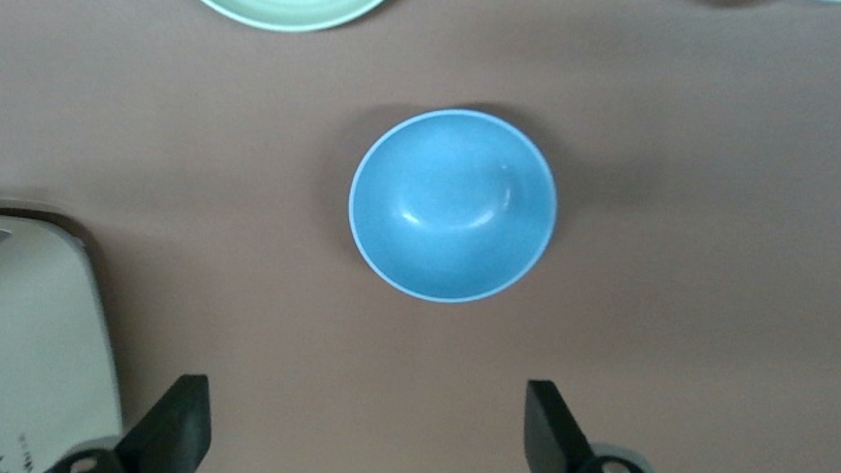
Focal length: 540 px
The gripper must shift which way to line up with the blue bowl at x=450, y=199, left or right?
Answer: right
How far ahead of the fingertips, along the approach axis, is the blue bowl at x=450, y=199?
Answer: about 0.234 m
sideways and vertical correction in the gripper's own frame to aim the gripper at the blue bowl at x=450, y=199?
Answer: 0.046 m to the right, 0.047 m up
